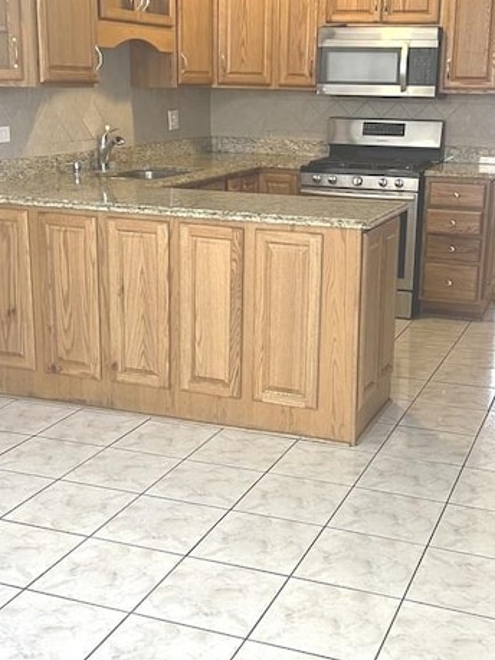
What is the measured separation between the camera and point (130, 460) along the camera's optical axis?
3581 mm

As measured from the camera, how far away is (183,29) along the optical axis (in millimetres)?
5525

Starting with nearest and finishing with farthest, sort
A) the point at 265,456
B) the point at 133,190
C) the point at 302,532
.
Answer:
the point at 302,532, the point at 265,456, the point at 133,190

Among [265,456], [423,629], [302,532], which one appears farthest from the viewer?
[265,456]

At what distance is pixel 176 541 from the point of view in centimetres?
292

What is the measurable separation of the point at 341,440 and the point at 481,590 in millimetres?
1169

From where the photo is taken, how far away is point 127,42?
17.2 feet

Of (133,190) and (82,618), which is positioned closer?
(82,618)

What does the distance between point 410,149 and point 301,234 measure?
285 centimetres

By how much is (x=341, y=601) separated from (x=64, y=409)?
194cm

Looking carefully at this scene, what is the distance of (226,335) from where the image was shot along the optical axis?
3.82 meters

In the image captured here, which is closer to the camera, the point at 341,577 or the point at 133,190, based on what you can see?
the point at 341,577

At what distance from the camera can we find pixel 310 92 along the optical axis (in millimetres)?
6269

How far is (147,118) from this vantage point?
5772mm

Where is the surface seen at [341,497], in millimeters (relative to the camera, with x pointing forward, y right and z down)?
(3248, 331, 587)

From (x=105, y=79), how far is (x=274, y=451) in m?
2.63

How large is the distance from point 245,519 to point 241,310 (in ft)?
3.26

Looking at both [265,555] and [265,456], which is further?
[265,456]

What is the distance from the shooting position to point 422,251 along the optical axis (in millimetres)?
5696

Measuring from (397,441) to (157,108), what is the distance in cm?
305

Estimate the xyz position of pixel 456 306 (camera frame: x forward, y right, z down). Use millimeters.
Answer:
(5757, 1308, -148)

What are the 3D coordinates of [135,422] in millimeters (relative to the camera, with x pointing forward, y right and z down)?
(3994, -473, 396)

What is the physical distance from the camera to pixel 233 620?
2.49 metres
